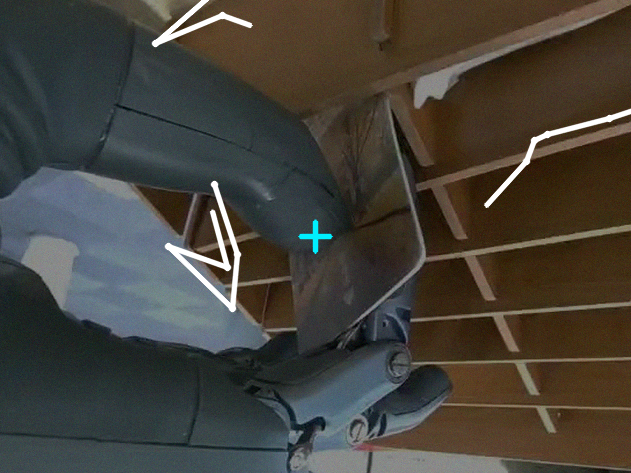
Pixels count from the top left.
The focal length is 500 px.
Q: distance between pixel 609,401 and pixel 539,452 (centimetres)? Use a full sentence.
A string stretched from pixel 609,401 to pixel 539,452 would measure 4.6 cm.
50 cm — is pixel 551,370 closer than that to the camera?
Yes.
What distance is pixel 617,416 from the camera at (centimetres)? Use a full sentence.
From the viewpoint of this photo, pixel 617,416 is 20.7 cm away.
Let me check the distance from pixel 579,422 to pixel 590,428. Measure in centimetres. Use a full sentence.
The distance from pixel 579,422 to pixel 590,428 is 0.5 cm.
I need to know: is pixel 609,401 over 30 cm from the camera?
No.
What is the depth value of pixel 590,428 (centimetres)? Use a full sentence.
Seen from the camera, pixel 590,428 lies at a depth of 21.2 cm.
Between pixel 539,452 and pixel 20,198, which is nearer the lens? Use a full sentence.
Of pixel 20,198 and pixel 539,452, nearest the camera position is pixel 539,452.
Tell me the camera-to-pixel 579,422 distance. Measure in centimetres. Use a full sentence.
From the lens, pixel 579,422 is about 21.6 cm away.
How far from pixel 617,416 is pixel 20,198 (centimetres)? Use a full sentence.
Measured in 3D, the distance from pixel 20,198 to pixel 617,416 is 253.9 cm.
